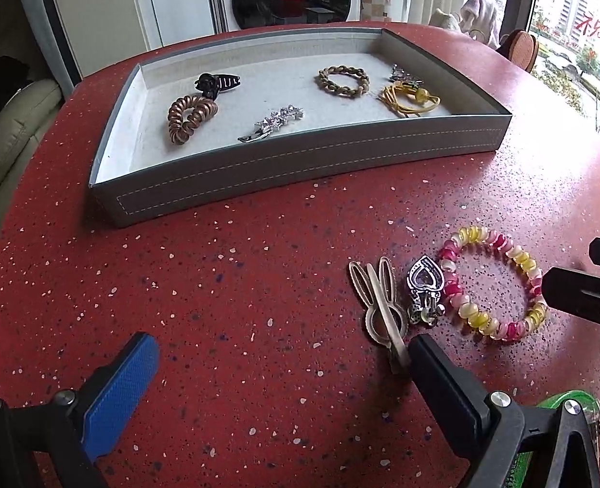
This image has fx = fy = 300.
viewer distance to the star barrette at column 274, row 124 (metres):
0.193
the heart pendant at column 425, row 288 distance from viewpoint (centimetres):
12.7
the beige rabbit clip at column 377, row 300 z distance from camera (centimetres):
12.7
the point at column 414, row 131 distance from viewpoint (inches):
6.4
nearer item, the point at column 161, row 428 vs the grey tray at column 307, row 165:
point at column 161, row 428
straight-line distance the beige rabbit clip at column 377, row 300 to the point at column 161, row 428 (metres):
0.110
